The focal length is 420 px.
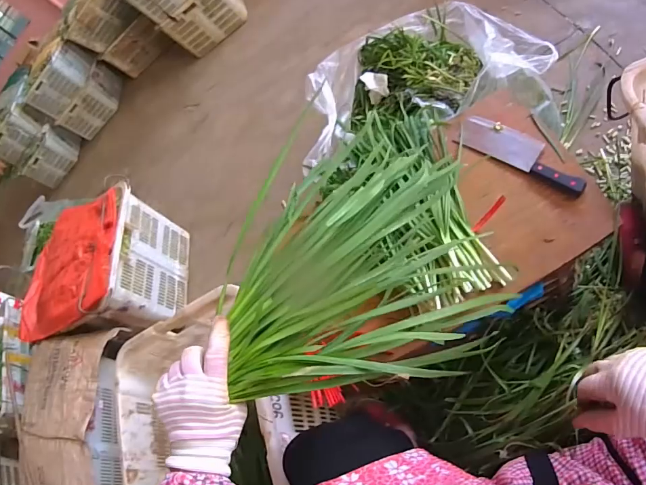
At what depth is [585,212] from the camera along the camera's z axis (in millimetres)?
558

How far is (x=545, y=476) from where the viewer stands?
16.48 inches

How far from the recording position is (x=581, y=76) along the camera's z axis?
0.947 metres

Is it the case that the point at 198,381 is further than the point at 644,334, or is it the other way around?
the point at 644,334

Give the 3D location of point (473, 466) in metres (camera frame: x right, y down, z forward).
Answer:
(0.251, 0.369, 0.587)

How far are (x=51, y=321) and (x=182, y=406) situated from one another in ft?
3.860

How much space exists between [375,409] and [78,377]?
85.4cm

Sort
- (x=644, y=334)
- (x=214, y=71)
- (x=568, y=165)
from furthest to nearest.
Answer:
(x=214, y=71) → (x=568, y=165) → (x=644, y=334)

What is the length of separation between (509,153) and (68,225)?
4.943 ft

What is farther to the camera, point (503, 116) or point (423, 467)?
point (503, 116)

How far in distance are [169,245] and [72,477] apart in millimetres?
872

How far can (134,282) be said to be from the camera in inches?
48.13

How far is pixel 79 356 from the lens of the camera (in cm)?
107.0

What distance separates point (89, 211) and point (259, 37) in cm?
137.9

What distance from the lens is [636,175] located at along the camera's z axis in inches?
26.02

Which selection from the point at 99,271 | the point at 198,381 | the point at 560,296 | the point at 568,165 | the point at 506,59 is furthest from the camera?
the point at 99,271

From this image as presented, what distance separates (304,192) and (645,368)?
40.5 cm

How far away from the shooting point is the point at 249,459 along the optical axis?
853 millimetres

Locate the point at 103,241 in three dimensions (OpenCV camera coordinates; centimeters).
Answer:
(-67.4, -0.5, 116.2)

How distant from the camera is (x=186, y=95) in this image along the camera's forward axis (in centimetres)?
211.8

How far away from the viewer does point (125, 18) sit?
7.835ft

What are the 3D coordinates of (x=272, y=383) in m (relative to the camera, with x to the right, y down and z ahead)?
(-0.047, 0.133, 0.379)
